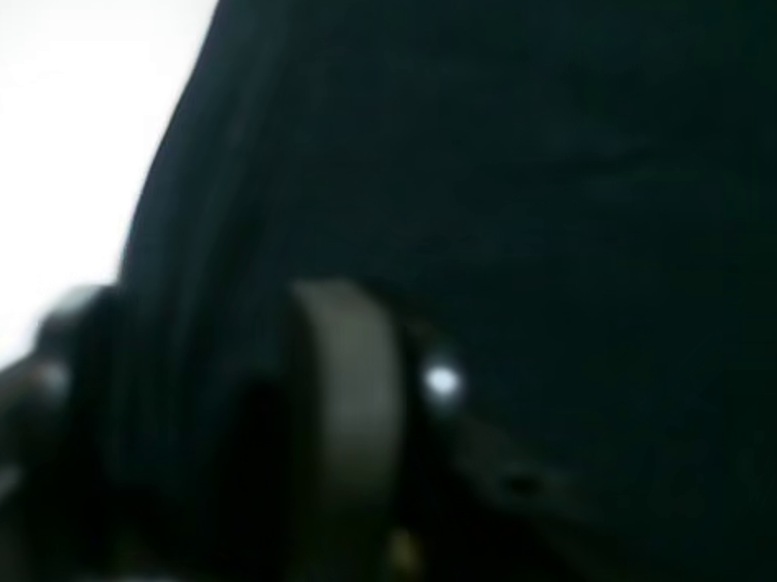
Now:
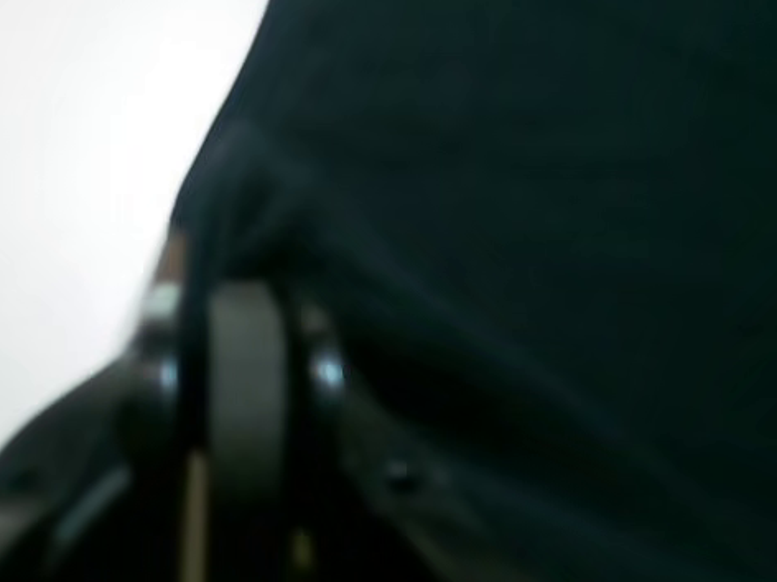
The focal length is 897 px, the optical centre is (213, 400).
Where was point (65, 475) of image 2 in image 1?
on the gripper
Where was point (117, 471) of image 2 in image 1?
on the gripper
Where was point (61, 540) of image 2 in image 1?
on the gripper
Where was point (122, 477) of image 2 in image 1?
on the gripper
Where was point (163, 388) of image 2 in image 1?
on the gripper
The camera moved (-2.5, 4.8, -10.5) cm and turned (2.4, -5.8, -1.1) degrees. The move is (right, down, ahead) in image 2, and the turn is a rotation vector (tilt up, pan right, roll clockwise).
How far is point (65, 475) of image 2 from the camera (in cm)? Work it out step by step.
Same point in image 1: it moves with the camera, so can't triangulate
Depth by eye ≈ 8.7 cm
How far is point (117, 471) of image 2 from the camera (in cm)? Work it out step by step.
Same point in image 1: it moves with the camera, so can't triangulate
Depth by eye ≈ 9.0 cm
